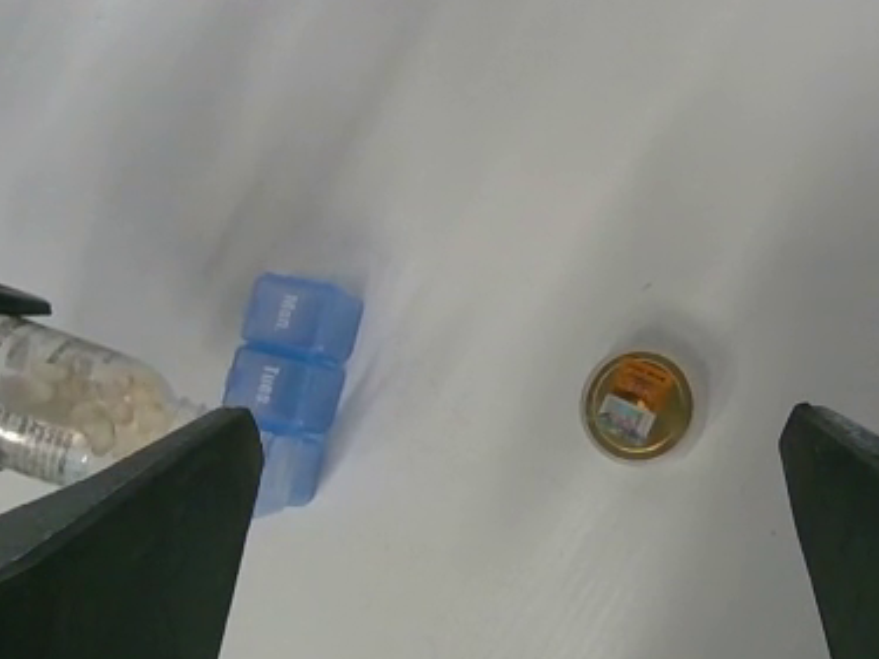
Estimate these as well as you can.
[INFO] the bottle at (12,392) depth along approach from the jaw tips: 9.0 cm
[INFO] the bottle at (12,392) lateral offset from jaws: 16.8 cm to the left
